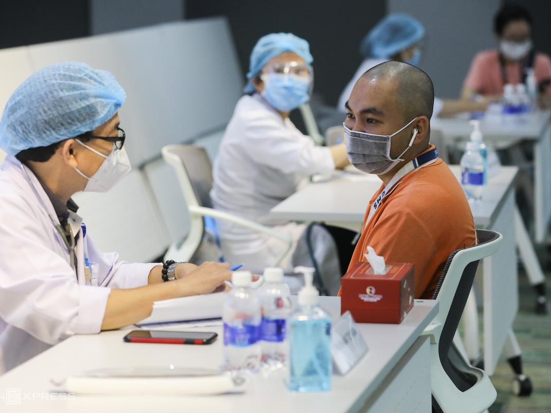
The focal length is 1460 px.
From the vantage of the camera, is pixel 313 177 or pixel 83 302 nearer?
pixel 83 302

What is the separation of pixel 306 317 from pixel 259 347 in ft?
0.81

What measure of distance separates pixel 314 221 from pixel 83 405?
386 cm

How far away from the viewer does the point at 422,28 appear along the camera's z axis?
9908mm

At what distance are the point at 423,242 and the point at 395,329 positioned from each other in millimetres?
630

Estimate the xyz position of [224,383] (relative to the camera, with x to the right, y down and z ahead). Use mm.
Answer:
(-86, 300, 2469)

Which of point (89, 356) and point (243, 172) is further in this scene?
point (243, 172)

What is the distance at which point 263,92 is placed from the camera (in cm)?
717

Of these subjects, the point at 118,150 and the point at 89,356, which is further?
the point at 118,150

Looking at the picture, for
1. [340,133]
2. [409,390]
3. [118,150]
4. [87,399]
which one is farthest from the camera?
[340,133]

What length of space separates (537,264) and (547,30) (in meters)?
5.89

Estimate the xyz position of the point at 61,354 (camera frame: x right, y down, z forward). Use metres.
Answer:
(-0.43, 0.30, 2.93)

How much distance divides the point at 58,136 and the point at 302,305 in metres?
1.15

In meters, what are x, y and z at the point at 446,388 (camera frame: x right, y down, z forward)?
(0.43, 0.45, 3.62)

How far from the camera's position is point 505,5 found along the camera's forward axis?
11279 millimetres

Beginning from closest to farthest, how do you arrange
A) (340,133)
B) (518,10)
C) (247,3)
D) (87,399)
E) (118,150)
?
(87,399), (118,150), (340,133), (518,10), (247,3)

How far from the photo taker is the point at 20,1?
8775mm

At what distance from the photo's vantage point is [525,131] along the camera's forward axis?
28.8 feet

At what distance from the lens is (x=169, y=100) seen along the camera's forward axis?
10.3 m

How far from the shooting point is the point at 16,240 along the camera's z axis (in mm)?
3128

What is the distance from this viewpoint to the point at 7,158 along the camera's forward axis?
3.53 meters

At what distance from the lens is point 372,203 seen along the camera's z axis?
4.24 m

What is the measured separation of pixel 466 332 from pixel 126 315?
350 centimetres
